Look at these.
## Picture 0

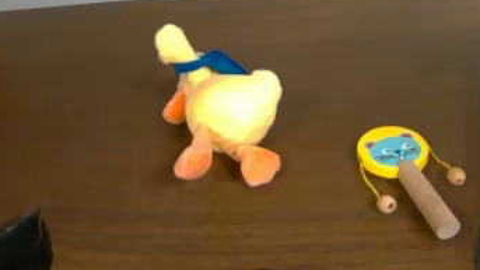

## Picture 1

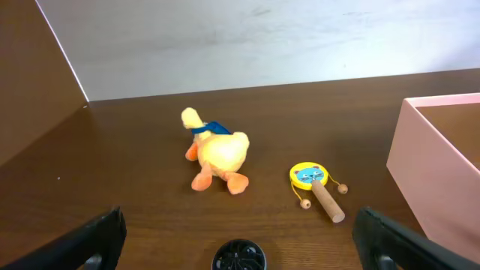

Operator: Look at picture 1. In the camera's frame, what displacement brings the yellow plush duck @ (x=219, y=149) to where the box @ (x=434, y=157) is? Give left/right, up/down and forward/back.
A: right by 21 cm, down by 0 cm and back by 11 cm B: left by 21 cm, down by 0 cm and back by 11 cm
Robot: A
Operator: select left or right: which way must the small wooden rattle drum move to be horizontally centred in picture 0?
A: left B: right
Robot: A
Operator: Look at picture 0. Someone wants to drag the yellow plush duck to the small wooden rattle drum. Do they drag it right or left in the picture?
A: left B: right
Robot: B
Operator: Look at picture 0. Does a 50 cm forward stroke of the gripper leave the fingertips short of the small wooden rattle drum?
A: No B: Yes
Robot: A
